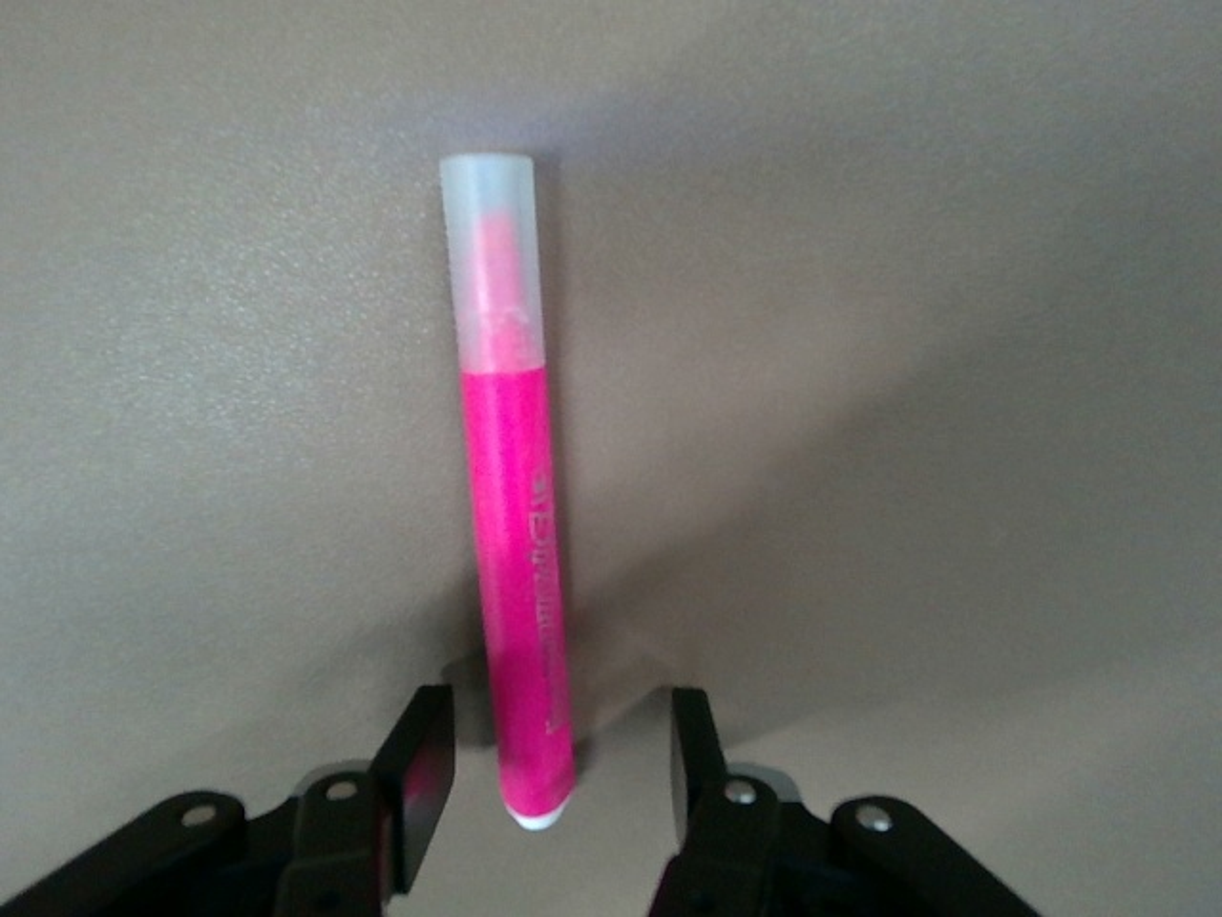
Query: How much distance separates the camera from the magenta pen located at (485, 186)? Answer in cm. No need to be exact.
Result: Approximately 12 cm.
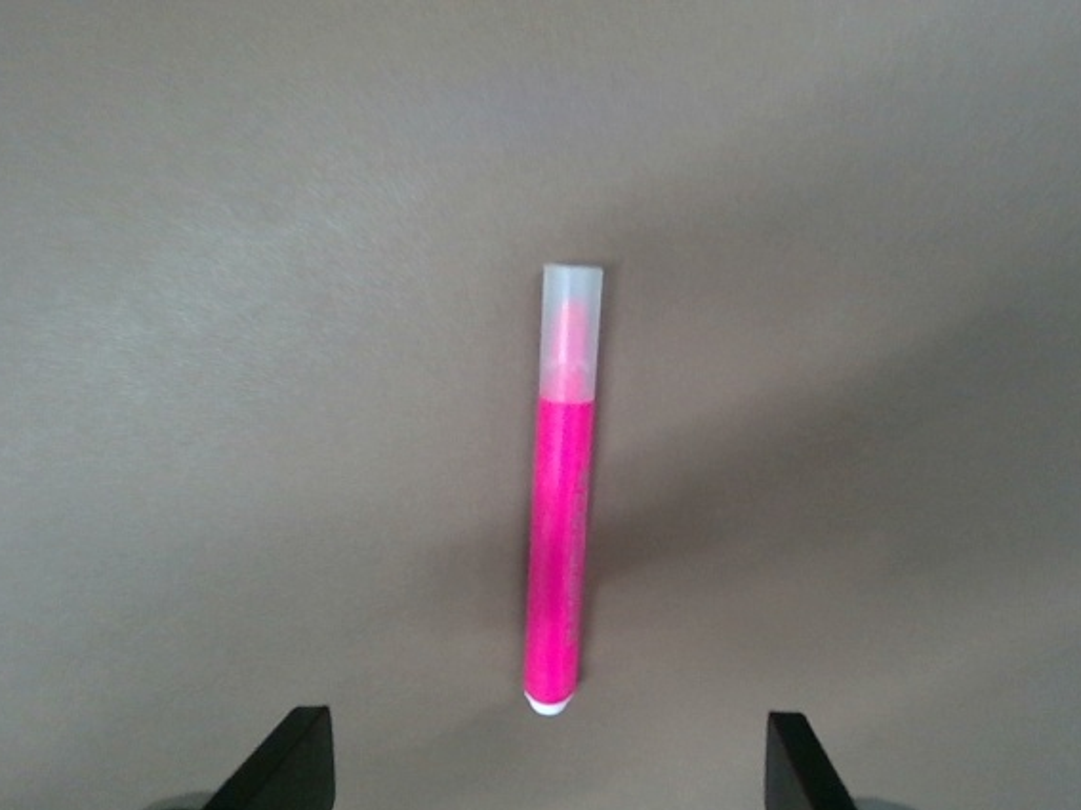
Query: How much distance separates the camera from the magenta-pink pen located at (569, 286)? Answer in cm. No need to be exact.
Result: Approximately 19 cm.
